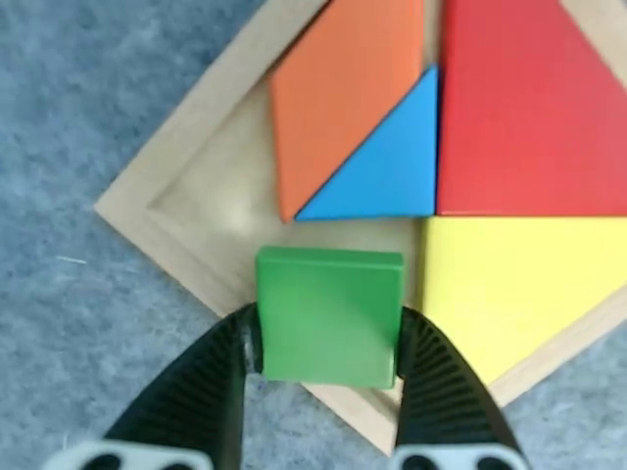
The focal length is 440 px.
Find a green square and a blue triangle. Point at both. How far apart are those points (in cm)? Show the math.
Green square: pixel (329, 315), depth ≈ 10.9 cm
Blue triangle: pixel (388, 166), depth ≈ 10.6 cm
Gap in the image plane ≈ 3.9 cm
Depth gap = 10.9 - 10.6 = 0.3 cm
Total distance = √(gap in the image plane² + depth gap²) = √(3.9² + 0.3²) = 3.9 cm
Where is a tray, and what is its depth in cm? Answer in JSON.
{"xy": [212, 210], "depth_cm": 11.7}
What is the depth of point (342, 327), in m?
0.110
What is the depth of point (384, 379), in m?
0.114
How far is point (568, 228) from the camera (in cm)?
11.1
